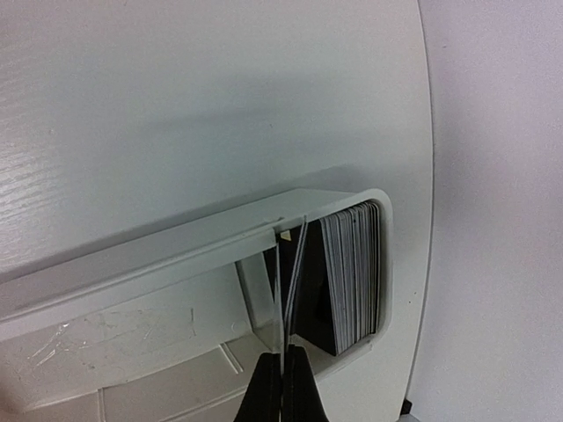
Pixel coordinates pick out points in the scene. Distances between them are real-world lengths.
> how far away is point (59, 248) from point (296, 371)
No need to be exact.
about 131 mm
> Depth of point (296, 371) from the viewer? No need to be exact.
about 76 mm
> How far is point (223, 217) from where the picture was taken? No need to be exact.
about 158 mm
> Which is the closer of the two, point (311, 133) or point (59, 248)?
point (59, 248)
